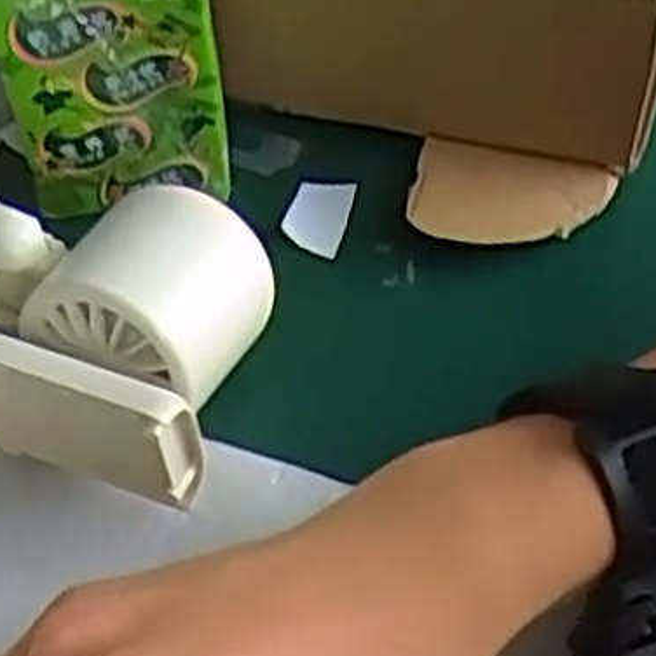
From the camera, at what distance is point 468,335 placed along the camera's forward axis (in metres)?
0.397

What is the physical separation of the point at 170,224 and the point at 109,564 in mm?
97

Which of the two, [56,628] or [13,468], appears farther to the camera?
[13,468]

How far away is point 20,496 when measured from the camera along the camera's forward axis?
0.343 metres

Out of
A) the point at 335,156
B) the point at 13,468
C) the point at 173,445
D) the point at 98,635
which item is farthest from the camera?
the point at 335,156

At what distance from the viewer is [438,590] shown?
0.845 ft

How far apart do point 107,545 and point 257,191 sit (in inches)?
5.86

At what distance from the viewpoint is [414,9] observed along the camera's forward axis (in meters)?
0.405

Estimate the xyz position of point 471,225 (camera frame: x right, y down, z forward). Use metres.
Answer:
(0.046, -0.033, 0.404)

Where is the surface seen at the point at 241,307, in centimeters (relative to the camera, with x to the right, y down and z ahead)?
(-2.5, -0.6, 36.3)

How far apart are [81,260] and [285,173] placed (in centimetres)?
10.0

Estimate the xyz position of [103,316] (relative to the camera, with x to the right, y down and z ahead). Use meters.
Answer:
(-0.059, -0.003, 0.327)

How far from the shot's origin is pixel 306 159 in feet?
1.429

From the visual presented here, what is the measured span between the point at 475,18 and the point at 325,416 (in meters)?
0.134

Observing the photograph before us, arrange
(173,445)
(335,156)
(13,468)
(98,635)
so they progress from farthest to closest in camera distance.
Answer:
(335,156) > (13,468) > (173,445) > (98,635)

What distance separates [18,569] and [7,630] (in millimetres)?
17

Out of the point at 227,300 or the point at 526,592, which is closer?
the point at 526,592

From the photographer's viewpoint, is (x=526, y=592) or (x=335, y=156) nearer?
(x=526, y=592)

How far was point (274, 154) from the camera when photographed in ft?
1.438

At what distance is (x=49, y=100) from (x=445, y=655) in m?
0.219

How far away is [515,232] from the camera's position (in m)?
0.405

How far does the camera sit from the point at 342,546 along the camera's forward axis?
0.260 m

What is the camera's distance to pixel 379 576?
255 millimetres
